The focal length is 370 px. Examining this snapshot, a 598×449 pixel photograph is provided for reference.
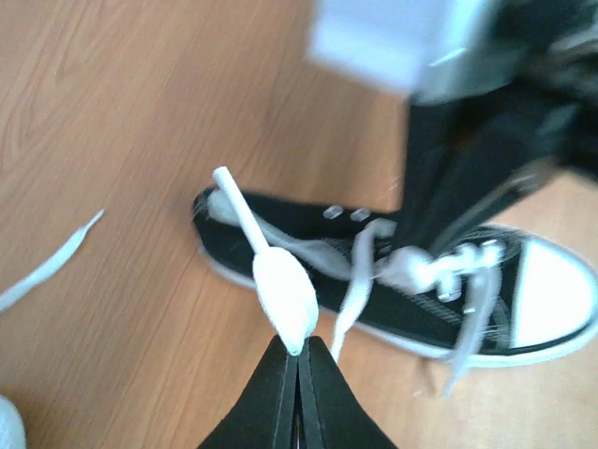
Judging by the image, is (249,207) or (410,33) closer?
(410,33)

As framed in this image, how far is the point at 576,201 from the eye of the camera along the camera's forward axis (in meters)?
0.27

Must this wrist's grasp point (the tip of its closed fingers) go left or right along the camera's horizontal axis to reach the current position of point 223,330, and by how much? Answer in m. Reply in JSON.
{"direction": "left", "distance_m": 0.049}

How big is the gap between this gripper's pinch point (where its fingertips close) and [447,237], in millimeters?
80

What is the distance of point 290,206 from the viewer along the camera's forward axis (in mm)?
237

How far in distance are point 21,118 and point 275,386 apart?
34.9 cm

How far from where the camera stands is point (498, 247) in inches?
8.52

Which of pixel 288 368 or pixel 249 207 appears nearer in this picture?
pixel 288 368

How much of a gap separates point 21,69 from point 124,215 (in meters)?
0.18

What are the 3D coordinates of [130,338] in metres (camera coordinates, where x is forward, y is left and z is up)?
(0.246, 0.112, -0.076)

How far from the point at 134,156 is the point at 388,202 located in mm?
203

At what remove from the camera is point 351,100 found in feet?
0.99

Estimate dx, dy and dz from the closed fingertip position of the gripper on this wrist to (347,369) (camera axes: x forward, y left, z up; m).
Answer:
(0.141, -0.033, -0.059)

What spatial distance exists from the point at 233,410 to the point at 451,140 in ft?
0.40

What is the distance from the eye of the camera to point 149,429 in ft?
0.75

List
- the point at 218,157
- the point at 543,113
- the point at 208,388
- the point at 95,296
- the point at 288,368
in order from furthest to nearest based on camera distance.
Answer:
the point at 218,157, the point at 95,296, the point at 208,388, the point at 543,113, the point at 288,368

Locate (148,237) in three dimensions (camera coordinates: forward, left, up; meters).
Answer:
(0.269, 0.109, -0.008)

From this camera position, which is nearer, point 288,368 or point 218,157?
point 288,368

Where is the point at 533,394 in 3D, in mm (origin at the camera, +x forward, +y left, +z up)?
(228, -151, -106)

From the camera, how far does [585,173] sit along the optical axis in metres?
0.14

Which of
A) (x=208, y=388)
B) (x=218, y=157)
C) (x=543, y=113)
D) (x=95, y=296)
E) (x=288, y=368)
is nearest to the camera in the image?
(x=288, y=368)

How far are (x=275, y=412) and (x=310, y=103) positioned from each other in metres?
0.28

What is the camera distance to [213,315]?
250 millimetres

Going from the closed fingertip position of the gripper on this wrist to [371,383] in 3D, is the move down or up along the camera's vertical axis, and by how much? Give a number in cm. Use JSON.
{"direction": "down", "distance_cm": 6.6}

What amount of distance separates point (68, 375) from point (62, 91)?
0.23 meters

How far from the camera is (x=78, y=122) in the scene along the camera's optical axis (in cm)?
30.2

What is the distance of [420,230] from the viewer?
0.15 metres
